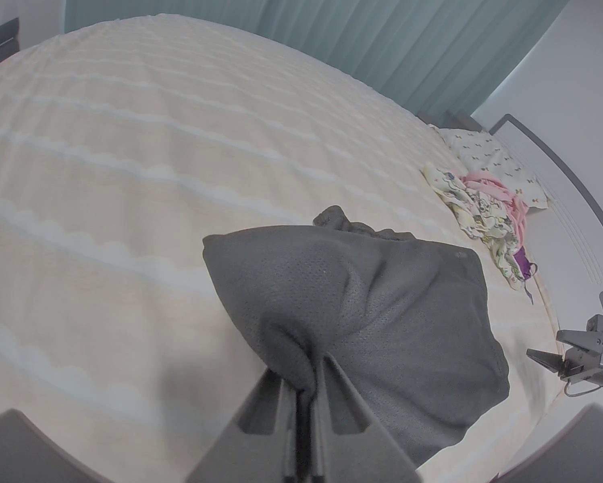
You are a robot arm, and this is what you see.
Report the depth value at the spot at pixel (x=126, y=350). A rough figure will do.
I'd say 8cm.
What depth does the camera see the spot at pixel (x=161, y=168) at? A rough figure will do.
It's about 15cm away.
I need to know: is the spot at pixel (x=130, y=132) nearer the camera than the spot at pixel (x=227, y=74) is?
yes
Please determine how far apart the spot at pixel (x=227, y=74) and the spot at pixel (x=161, y=168) are. A rough figure will do.
Around 28cm.
Estimate the camera's range to the spot at pixel (x=150, y=190). A rough figure will do.
14cm from the camera.
Please estimate how far the spot at pixel (x=179, y=99) lies from the spot at pixel (x=130, y=132). A rough figure will do.
They're about 9cm apart.
